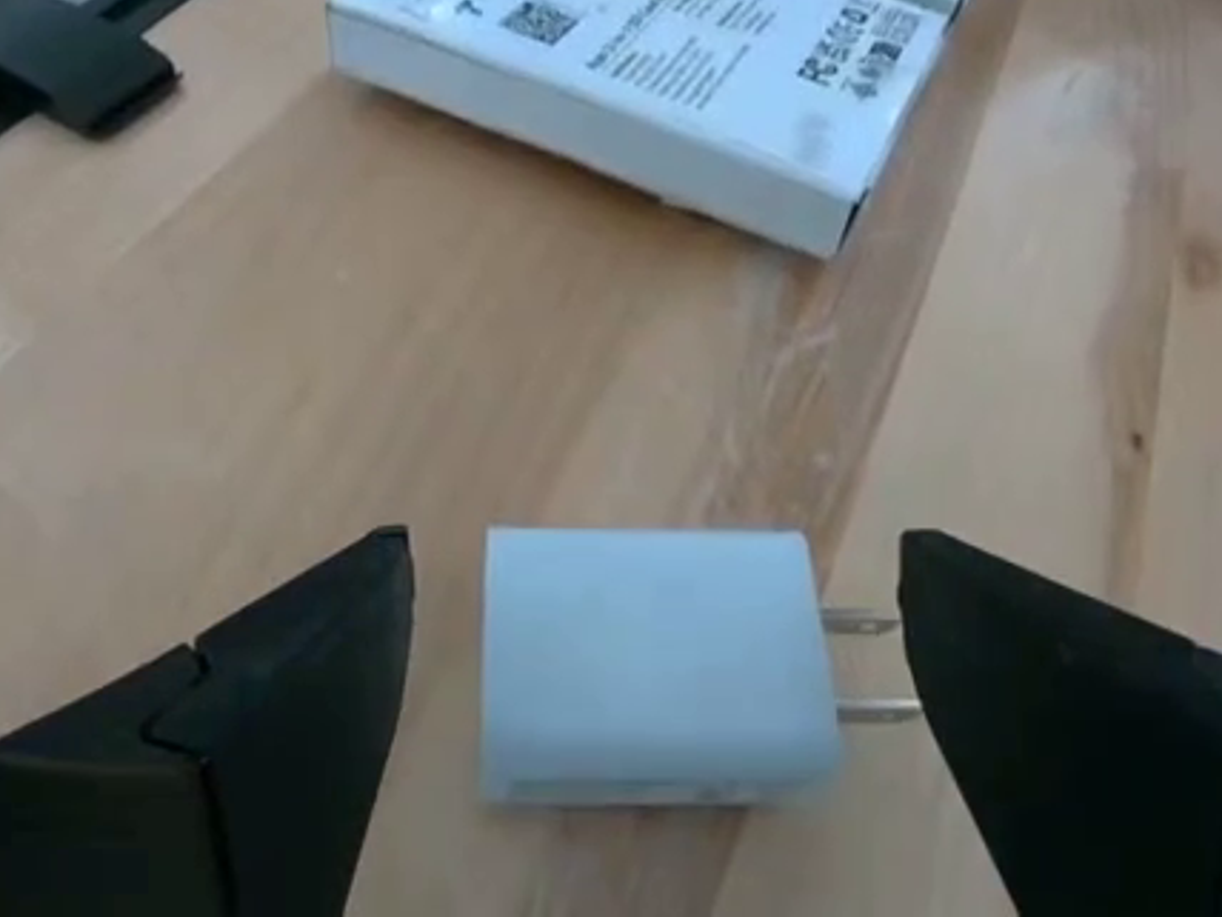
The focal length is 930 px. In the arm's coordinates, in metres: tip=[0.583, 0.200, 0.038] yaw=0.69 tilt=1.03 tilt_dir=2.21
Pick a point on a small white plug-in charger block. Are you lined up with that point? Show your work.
Small white plug-in charger block: pixel (663, 661)
Spot straight below the gripper: (637, 611)
Error right in the picture ≈ 0.003 m
Error up in the picture ≈ -0.006 m
Picture right, in the arm's axes = (cos(yaw), sin(yaw)) = (cos(0.69), sin(0.69)) = (0.771, 0.637)
Picture up, in the arm's axes = (-sin(yaw), cos(yaw)) = (-0.637, 0.771)
Move = error right × picture right + error up × picture up = 0.003 × (0.771, 0.637) + (-0.006) × (-0.637, 0.771) = (0.006, -0.003) m
Target = tip + move = (0.583, 0.200) + (0.006, -0.003) = (0.589, 0.197) m
Distance to move = √(0.006² + (-0.003)²) = 0.007 m
Lined up (within 0.02 m)? 0.007 < 0.02, so yes
